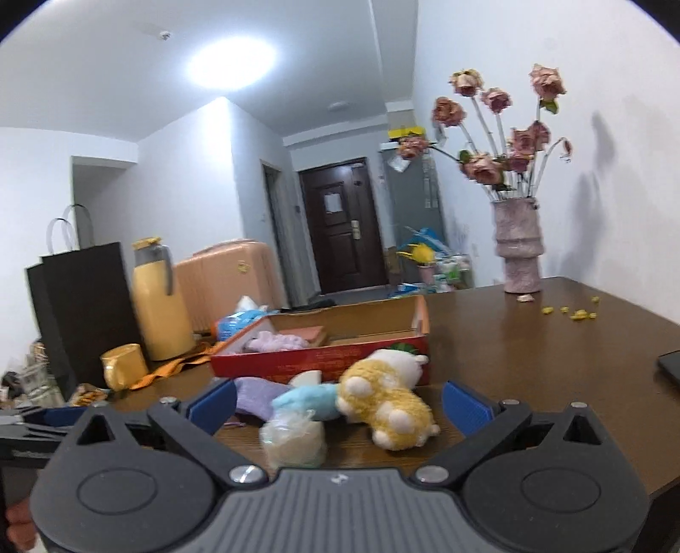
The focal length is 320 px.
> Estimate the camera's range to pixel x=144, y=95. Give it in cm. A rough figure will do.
205 cm
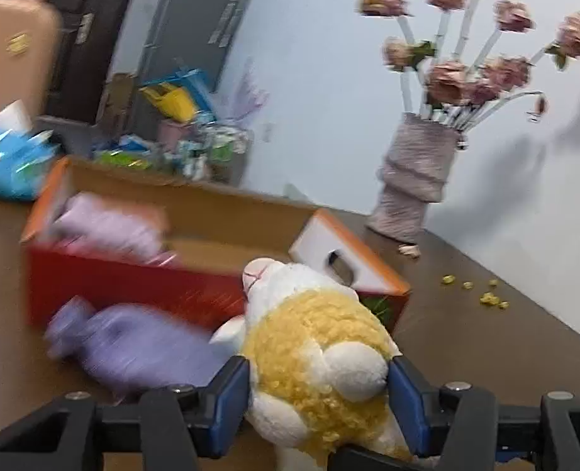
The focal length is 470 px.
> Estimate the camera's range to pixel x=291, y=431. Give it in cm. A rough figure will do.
14 cm
